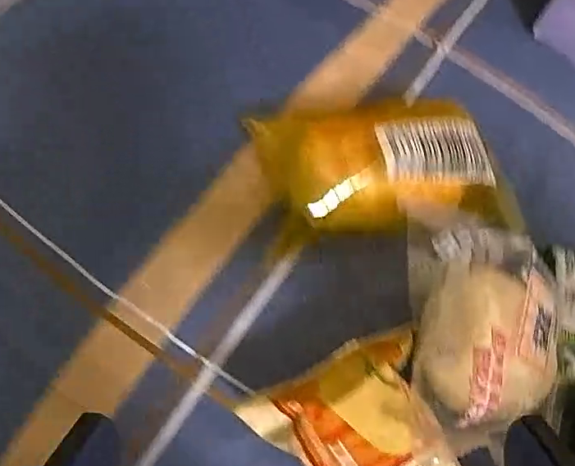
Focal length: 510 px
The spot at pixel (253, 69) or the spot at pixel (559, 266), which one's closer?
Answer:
the spot at pixel (559, 266)
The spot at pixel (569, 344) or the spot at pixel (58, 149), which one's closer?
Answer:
the spot at pixel (569, 344)
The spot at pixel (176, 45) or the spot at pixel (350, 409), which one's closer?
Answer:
the spot at pixel (350, 409)
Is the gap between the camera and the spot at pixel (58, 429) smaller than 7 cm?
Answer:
no
